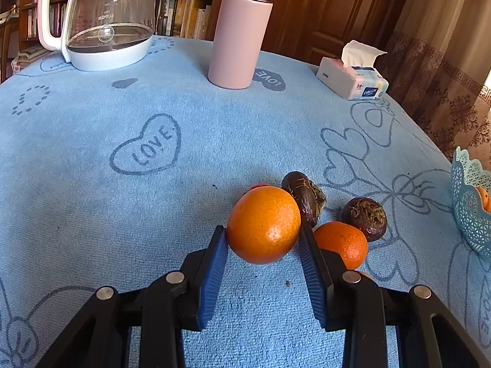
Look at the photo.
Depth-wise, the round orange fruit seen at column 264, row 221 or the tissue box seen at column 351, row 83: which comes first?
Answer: the round orange fruit
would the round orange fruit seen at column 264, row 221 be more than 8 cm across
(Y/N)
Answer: N
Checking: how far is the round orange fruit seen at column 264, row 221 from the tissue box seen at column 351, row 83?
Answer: 350 mm
